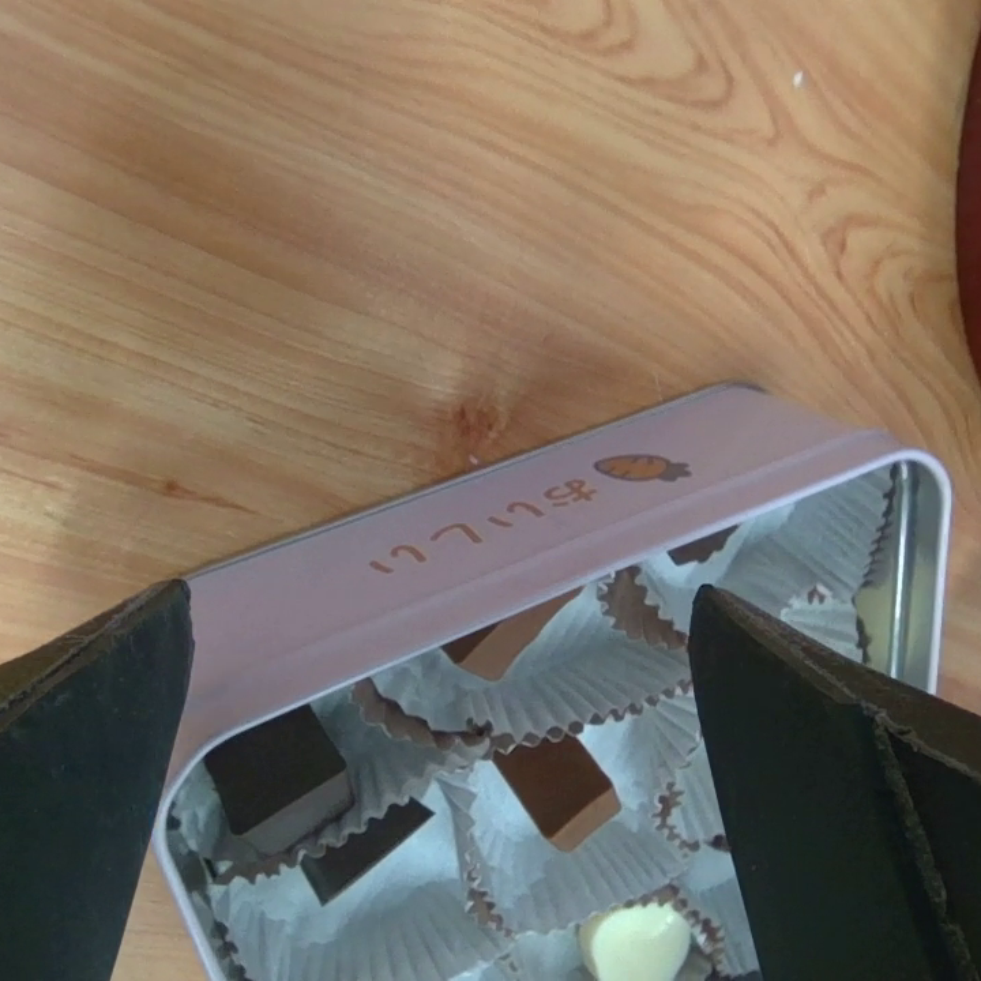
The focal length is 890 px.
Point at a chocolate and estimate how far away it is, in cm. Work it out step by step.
Position in the image: (277, 767)
Opposite edges: (225, 813), (335, 747)
Size in the image = √((335 - 225)² + (813 - 747)²) = 128 px
Real size ≈ 2.7 cm
Distance from the camera = focal length · real size / size in the image = 890 · 2.7 / 128 = 18.8 cm
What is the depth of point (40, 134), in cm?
15.5
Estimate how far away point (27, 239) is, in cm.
16.0
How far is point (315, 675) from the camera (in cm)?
15.4
